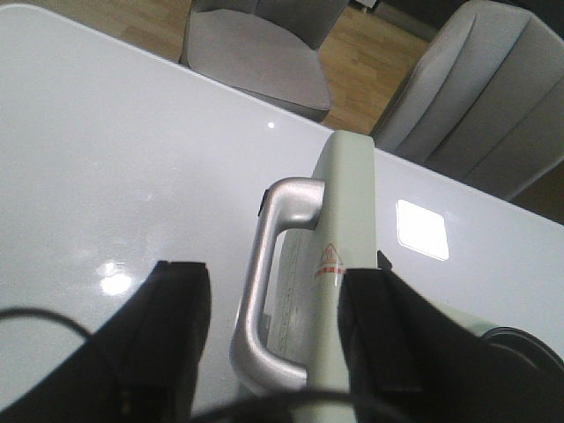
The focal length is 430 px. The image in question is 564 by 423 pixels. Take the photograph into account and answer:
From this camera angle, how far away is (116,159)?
1.699 ft

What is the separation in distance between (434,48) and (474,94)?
0.218 meters

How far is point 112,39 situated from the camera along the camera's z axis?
64.2 cm

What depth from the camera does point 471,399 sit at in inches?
2.57

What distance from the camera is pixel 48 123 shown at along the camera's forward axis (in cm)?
50.9

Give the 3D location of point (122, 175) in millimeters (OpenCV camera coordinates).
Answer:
(-187, -19, 508)

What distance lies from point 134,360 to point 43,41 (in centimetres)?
63.0

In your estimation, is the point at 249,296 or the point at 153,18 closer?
the point at 249,296

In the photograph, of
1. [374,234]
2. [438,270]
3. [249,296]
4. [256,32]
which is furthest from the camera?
[256,32]

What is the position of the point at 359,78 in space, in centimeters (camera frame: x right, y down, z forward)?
(44.3, -65.7, 251.6)

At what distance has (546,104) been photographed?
44.15 inches

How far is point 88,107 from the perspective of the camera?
548 mm

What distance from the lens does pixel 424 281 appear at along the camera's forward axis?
0.600 meters

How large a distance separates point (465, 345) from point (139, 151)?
0.513m

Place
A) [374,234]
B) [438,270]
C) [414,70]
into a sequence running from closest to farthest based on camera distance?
[374,234]
[438,270]
[414,70]

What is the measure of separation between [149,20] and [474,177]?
159.9 cm

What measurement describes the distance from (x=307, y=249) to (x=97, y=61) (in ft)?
1.529

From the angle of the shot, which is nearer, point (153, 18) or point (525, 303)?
point (525, 303)

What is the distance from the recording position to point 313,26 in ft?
4.774

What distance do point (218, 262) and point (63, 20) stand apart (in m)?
0.425

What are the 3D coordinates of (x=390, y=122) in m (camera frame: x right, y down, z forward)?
(0.283, -0.184, 1.136)

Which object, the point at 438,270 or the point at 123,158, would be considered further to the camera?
the point at 438,270

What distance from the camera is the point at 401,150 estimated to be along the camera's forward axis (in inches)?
50.31
